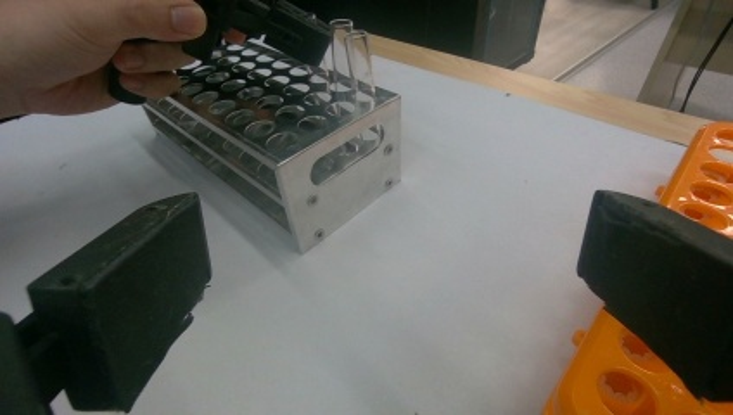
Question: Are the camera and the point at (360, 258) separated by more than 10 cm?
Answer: yes

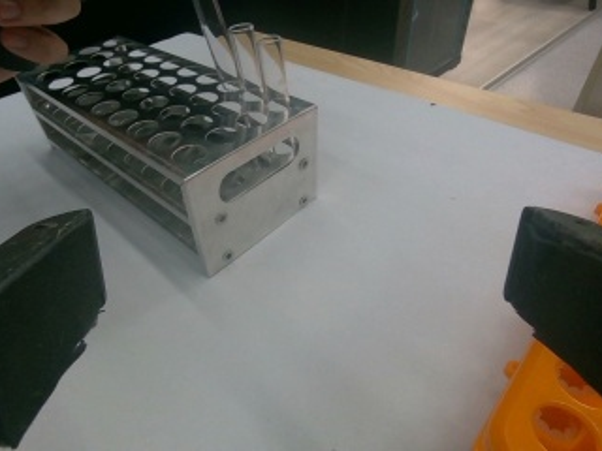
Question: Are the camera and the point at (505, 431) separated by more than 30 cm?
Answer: no

